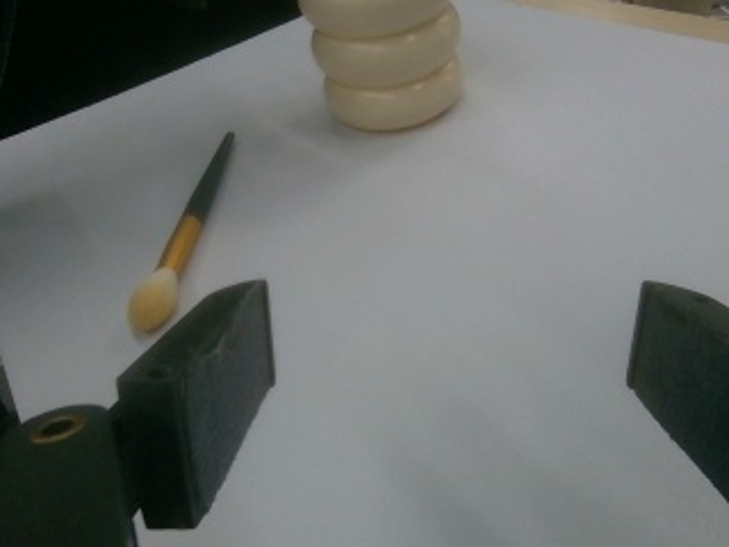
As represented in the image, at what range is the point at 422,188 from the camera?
29.8cm

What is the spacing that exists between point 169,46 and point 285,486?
0.519m

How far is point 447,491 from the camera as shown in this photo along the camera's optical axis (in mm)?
174

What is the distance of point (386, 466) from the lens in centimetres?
18.5

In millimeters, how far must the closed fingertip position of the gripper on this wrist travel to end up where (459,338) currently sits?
111

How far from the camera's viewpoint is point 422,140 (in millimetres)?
333

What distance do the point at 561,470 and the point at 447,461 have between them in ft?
0.133

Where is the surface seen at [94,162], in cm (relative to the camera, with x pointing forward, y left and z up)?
(39.3, 20.4, 8.4)

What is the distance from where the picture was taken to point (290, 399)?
0.213 metres

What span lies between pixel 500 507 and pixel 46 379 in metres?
0.217

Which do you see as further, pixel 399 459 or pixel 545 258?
pixel 545 258

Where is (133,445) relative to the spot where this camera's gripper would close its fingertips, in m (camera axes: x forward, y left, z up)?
(-0.042, 0.049, -0.017)

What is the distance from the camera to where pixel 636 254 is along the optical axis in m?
0.230

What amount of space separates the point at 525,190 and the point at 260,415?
185 mm

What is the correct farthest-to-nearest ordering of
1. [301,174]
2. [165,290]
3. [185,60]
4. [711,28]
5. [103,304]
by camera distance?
[185,60], [711,28], [301,174], [103,304], [165,290]

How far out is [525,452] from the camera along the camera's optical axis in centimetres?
17.7

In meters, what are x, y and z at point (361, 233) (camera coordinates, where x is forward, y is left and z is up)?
(0.279, 0.001, 0.022)

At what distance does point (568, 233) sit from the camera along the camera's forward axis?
0.813 feet

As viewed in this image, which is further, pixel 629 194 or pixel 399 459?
pixel 629 194

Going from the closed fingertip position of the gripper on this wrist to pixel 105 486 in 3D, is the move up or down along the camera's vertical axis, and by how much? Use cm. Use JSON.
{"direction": "down", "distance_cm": 1.7}

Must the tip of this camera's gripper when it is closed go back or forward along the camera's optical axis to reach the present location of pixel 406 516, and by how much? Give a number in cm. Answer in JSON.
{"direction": "forward", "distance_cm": 6.0}

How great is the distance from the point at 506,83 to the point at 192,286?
0.267 meters

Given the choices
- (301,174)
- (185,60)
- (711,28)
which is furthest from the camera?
(185,60)

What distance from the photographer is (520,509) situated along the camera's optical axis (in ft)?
0.539

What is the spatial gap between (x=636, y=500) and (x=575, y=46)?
0.359 m

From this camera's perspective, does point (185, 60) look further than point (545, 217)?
Yes

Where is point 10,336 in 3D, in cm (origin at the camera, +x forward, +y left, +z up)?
(27.5, 18.5, -3.3)
